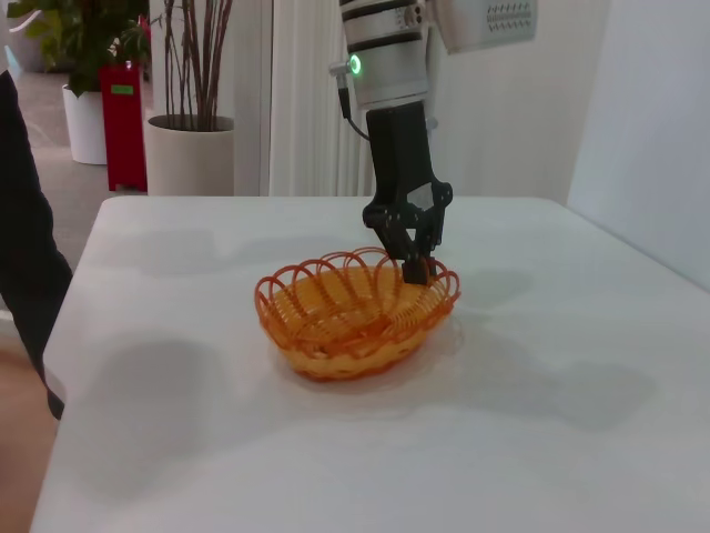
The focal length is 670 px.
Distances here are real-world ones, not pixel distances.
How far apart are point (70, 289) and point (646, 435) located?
46.4 cm

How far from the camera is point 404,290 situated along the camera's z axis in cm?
53.1

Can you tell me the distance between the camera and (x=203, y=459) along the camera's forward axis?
15.20 inches

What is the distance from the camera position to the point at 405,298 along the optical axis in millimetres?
525

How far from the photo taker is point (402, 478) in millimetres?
382

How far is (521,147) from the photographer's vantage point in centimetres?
106.5

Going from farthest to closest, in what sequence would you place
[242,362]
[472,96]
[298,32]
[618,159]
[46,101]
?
1. [46,101]
2. [298,32]
3. [472,96]
4. [618,159]
5. [242,362]

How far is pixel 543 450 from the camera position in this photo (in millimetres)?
414

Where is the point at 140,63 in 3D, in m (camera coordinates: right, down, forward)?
(-0.964, -0.889, 2.950)

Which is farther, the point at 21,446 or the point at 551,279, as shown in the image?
the point at 21,446

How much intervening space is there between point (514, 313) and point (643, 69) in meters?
0.367

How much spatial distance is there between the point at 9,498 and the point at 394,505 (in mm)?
1210

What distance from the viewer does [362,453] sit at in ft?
1.311

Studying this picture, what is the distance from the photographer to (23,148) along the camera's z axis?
4.148 feet

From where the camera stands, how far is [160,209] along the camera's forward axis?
0.793 metres

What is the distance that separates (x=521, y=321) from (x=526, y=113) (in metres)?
0.565

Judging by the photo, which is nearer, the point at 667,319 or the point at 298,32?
the point at 667,319

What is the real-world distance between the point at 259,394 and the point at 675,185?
51.2 centimetres

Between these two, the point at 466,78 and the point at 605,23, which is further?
the point at 466,78

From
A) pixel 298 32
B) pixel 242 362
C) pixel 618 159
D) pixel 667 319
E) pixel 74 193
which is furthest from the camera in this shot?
pixel 74 193

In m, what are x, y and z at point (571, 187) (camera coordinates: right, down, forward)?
(0.285, -0.110, 0.916)

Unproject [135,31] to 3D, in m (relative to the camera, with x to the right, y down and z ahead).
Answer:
(-0.961, -1.005, 2.885)

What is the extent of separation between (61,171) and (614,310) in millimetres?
3091
